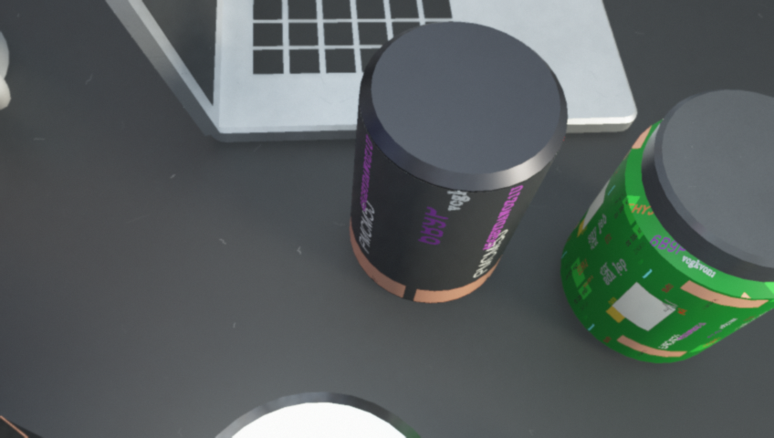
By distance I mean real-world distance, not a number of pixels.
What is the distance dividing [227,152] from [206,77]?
1.53 inches

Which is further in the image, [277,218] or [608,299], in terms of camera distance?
[277,218]

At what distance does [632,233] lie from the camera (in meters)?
0.25

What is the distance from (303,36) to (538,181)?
0.18 metres

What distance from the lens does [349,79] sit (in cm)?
35.8

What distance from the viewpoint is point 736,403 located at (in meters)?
0.30

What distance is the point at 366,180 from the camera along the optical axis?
0.25 meters

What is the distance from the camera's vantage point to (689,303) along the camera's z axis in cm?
24.8

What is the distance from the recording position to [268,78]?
1.161 ft

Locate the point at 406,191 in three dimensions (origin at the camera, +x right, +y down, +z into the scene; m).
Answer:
(0.007, -0.010, 0.232)

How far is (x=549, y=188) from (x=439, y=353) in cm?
10.7

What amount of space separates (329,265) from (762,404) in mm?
206

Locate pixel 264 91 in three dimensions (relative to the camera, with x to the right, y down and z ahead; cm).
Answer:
(-6.3, -6.6, 35.0)

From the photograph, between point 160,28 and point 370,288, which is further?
point 370,288

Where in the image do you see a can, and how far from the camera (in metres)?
[449, 155], 0.222 metres

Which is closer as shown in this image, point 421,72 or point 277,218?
point 421,72

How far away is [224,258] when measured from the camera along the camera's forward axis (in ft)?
1.04

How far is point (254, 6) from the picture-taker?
0.38 meters
